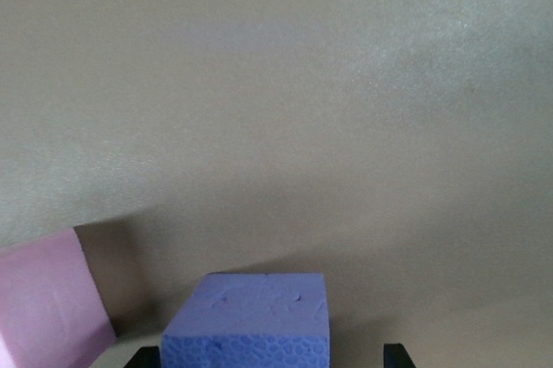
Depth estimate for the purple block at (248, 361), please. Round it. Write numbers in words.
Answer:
Thirteen centimetres
